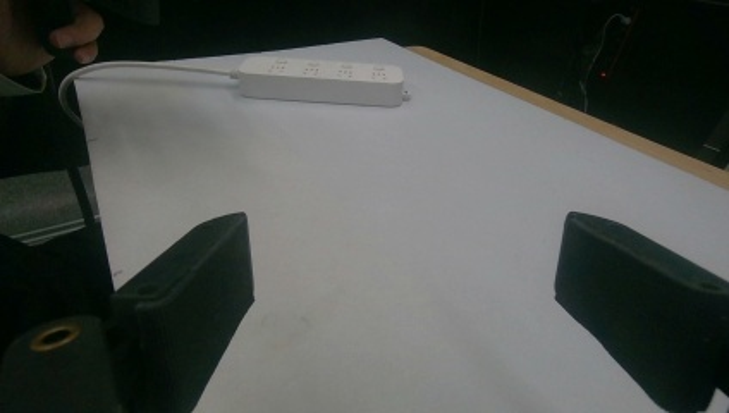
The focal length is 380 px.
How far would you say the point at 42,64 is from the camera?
326 mm

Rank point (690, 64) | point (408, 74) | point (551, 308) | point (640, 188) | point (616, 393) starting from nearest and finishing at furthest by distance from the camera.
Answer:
1. point (616, 393)
2. point (551, 308)
3. point (640, 188)
4. point (408, 74)
5. point (690, 64)

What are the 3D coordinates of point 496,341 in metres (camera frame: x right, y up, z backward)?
(0.076, -0.077, -0.213)

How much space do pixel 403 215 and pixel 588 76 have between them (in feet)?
6.613

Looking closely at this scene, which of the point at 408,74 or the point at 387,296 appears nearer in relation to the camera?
the point at 387,296

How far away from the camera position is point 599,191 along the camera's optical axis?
13.59 inches

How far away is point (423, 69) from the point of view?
0.595 m

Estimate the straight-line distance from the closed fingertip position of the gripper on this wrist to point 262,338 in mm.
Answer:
129

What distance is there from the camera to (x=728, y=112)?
55.66 inches

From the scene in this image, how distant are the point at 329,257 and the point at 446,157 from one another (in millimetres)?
182

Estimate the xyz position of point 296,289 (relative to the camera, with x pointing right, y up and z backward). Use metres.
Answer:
(-0.042, -0.052, -0.231)

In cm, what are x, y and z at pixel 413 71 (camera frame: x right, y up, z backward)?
(7.8, 21.1, -58.5)

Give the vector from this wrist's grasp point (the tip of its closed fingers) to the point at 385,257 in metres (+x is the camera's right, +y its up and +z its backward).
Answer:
(0.006, -0.029, -0.147)

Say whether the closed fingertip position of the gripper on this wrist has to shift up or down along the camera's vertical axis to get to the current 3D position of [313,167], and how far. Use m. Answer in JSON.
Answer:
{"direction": "up", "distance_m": 0.042}

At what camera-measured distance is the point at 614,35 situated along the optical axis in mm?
1744

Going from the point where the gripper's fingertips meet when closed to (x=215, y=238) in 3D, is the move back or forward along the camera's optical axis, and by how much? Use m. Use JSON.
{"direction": "back", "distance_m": 0.036}

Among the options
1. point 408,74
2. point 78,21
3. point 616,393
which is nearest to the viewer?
point 616,393

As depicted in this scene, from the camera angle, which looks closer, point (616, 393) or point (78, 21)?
point (616, 393)

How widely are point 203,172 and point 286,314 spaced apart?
16.9cm

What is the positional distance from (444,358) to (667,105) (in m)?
1.972

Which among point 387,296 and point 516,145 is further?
point 516,145

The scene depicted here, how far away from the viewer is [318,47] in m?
0.640

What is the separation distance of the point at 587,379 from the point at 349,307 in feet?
0.439

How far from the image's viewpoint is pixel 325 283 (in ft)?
0.781

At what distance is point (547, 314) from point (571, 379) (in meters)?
0.042

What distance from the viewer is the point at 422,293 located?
0.237 metres

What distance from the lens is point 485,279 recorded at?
9.83 inches
